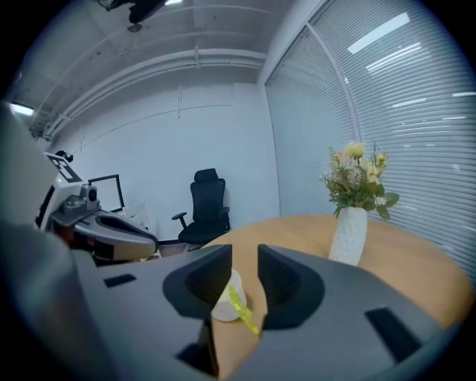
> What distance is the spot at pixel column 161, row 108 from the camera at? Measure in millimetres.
Around 1360 mm.
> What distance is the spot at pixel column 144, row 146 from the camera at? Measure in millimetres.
Around 1393 mm.
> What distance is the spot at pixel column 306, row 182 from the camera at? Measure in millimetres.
Around 1055 mm.
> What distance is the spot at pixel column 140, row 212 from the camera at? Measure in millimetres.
Around 1085 mm.
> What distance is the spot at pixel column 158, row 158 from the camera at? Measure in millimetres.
Around 1470 mm.
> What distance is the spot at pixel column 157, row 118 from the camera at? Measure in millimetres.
Around 1371 mm.
